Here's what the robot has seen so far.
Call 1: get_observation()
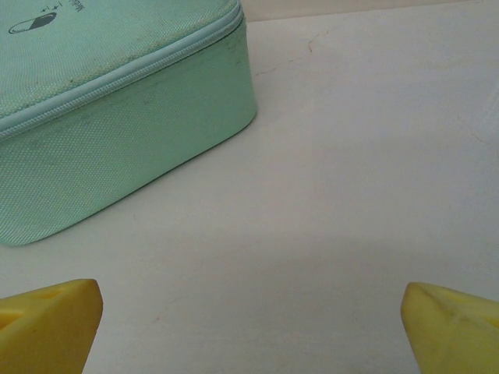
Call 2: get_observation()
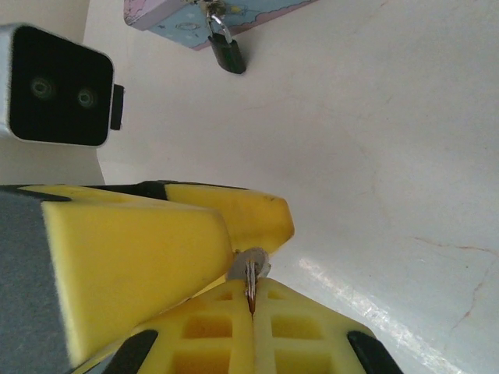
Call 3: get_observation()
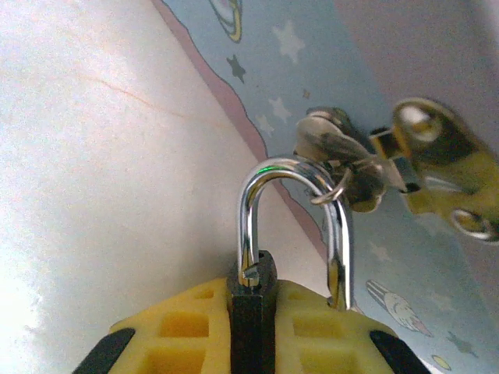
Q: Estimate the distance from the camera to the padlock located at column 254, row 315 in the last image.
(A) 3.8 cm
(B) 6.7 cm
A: B
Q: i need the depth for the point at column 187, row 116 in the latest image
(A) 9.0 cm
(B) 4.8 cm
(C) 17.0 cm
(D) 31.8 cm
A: A
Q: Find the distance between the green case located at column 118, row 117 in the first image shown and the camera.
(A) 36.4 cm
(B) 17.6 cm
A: B
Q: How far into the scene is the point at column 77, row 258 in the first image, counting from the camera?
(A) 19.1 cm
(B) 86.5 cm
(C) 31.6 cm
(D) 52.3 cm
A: A
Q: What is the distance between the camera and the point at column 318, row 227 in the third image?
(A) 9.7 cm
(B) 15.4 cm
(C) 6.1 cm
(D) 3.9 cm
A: A
